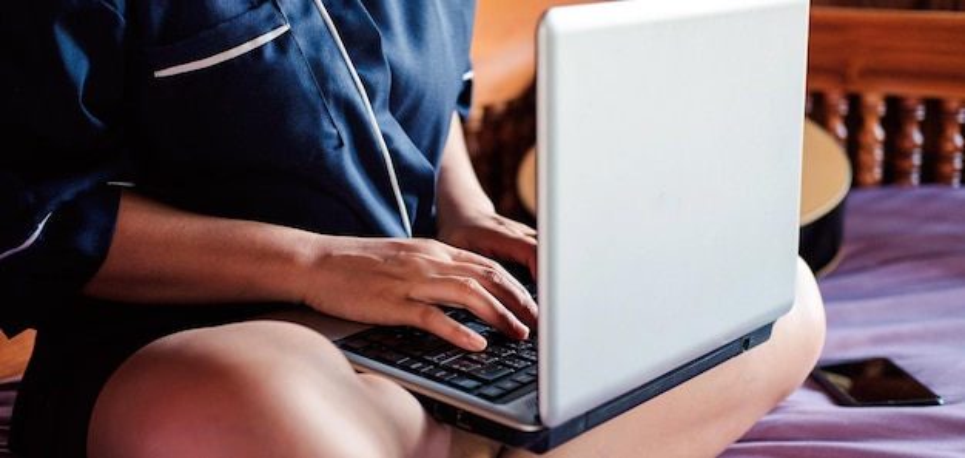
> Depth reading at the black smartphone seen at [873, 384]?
approx. 6.2 feet
